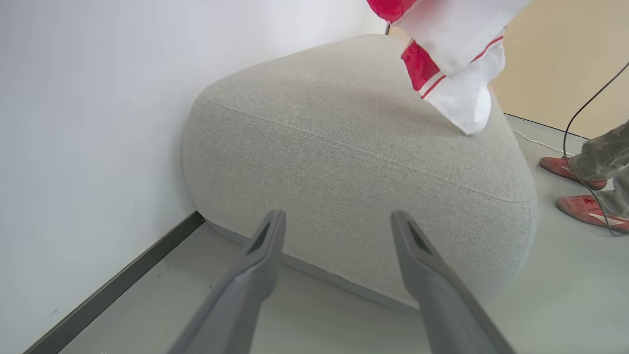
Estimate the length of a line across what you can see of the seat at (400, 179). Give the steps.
Actual span ≈ 50.8 cm
Opposite edges: (212, 84), (530, 246)
Span in pixels = sqrt((530 - 212)^2 + (246 - 84)^2) = 357 px
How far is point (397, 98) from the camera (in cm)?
41.8
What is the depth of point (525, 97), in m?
1.537
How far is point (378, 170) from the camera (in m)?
0.335
